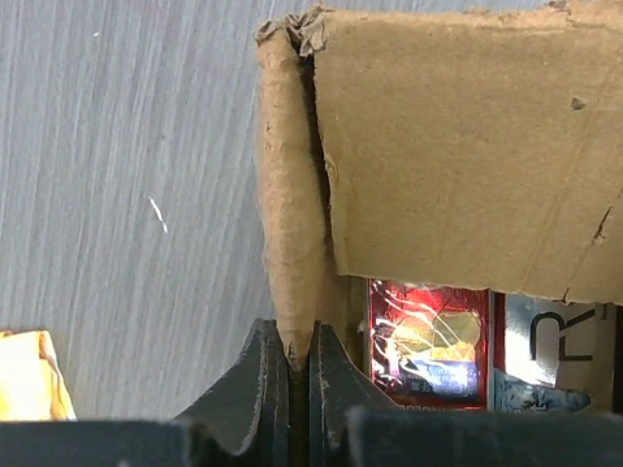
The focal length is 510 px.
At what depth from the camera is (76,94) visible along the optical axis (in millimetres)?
318

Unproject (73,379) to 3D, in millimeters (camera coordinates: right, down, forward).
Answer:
(-168, 103, 351)

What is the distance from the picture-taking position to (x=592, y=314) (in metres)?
0.22

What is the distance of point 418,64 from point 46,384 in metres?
0.34

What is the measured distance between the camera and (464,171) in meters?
0.12

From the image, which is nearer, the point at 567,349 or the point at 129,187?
the point at 567,349

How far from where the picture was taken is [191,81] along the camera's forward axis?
0.30m

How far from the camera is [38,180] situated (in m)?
0.33

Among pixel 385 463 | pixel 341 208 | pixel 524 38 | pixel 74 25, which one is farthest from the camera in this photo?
pixel 74 25

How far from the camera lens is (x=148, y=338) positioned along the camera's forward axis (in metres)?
0.33

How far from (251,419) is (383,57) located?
0.245ft

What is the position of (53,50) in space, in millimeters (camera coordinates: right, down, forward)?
(-158, -112, 317)

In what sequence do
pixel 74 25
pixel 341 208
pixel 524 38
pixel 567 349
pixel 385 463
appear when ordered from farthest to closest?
pixel 74 25
pixel 567 349
pixel 341 208
pixel 524 38
pixel 385 463

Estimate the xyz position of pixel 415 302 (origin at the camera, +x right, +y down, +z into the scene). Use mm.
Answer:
(46, 31, 226)

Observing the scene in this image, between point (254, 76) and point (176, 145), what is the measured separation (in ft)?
0.20

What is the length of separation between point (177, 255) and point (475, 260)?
0.22 m

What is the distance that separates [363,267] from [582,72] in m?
0.07

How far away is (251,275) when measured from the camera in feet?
1.01

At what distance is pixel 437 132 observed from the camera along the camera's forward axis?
0.380 ft

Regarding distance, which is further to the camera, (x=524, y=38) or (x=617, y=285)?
(x=617, y=285)

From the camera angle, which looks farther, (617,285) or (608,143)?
(617,285)

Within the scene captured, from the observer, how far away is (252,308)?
311mm

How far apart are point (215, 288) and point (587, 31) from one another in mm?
254
